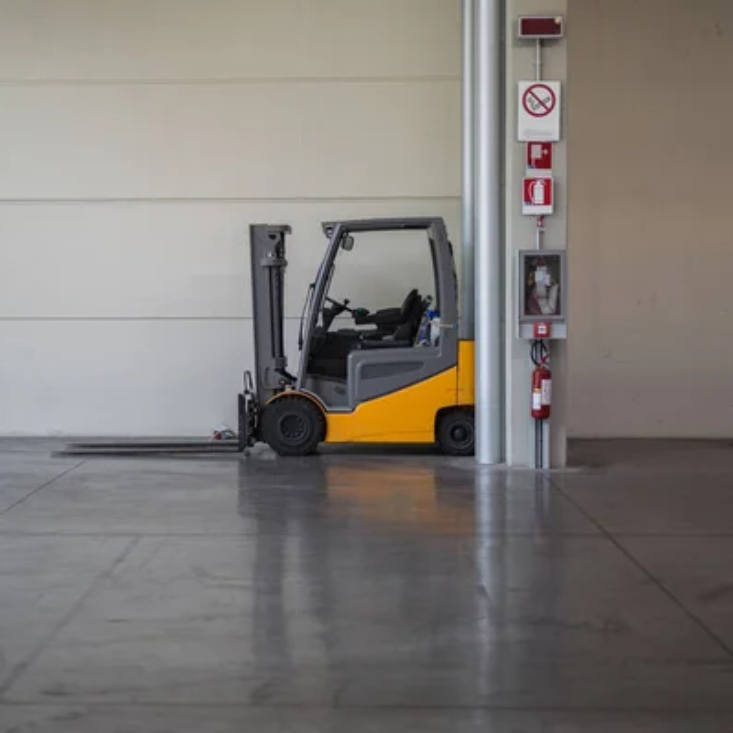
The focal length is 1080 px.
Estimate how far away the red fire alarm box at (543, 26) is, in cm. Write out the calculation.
Edge pixels: (517, 27), (564, 27)
Physical size ≈ 40.0 cm
Size in pixels = 564 − 517 = 47 px
Depth = focal length × physical size / size in pixels = 1080 × 40.0 / 47 = 919.1 cm
